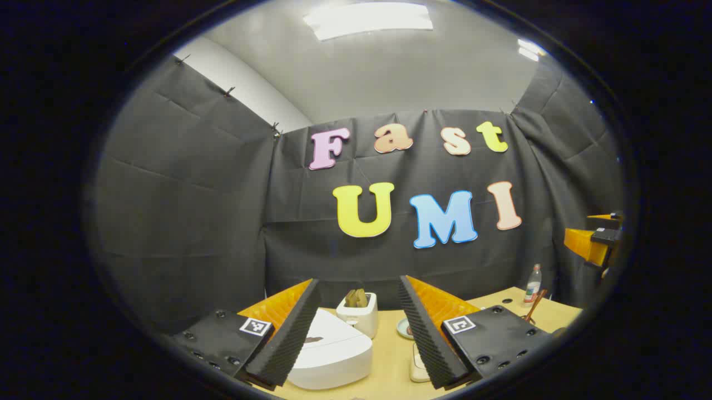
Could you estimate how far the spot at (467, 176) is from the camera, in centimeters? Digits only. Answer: 87.4
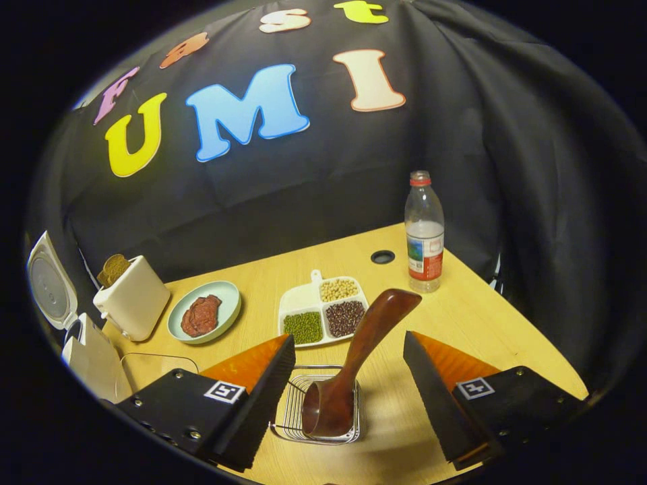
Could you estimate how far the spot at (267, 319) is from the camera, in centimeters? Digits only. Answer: 37.7
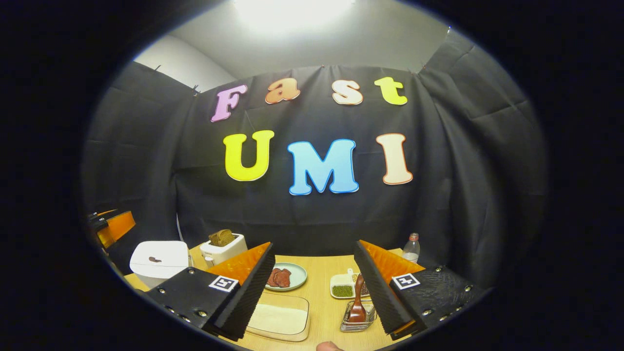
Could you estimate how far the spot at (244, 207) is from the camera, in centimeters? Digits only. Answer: 79.4
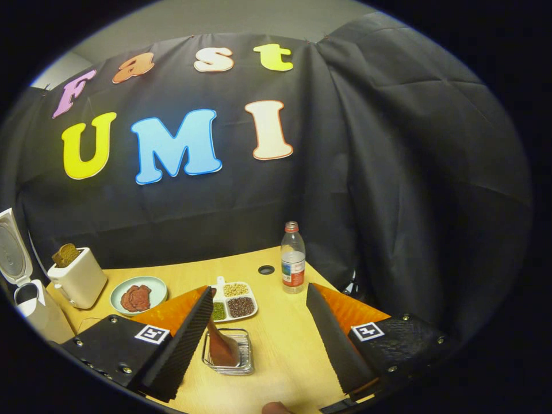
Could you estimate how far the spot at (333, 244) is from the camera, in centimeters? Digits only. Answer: 78.0
